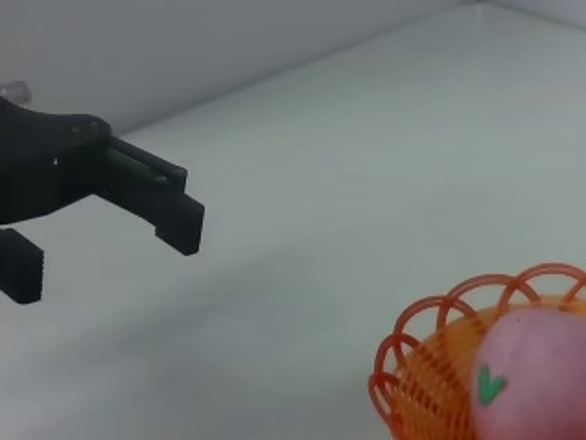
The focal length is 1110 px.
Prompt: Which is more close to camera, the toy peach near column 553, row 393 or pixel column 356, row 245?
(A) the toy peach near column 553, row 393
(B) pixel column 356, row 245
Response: A

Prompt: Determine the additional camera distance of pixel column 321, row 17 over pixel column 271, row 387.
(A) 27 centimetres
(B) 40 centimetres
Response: B

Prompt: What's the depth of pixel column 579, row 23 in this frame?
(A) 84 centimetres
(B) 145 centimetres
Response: A

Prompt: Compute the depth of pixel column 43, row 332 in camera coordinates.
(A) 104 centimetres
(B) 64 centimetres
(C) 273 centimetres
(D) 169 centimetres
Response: B

